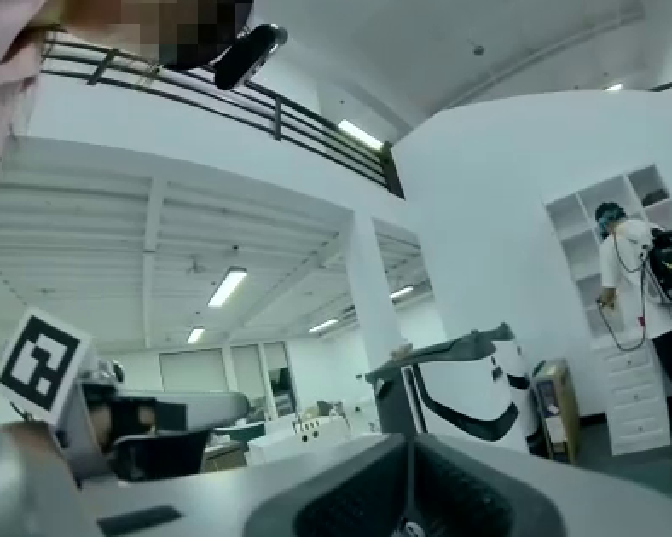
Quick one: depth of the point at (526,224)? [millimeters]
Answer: roughly 1863 millimeters
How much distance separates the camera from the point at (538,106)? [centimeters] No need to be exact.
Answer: roughly 185 centimeters
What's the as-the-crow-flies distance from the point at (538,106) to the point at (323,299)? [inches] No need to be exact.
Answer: roughly 182 inches
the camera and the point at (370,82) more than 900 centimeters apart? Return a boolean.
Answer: false
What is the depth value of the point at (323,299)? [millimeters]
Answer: roughly 5254 millimeters
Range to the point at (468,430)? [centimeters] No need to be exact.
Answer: roughly 85 centimeters
